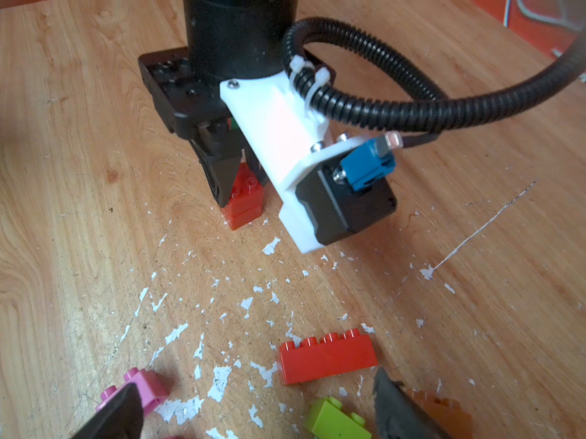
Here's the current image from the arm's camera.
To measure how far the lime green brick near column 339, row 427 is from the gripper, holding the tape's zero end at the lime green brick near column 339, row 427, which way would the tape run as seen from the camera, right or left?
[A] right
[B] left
B
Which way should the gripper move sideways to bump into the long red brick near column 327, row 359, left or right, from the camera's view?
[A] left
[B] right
B
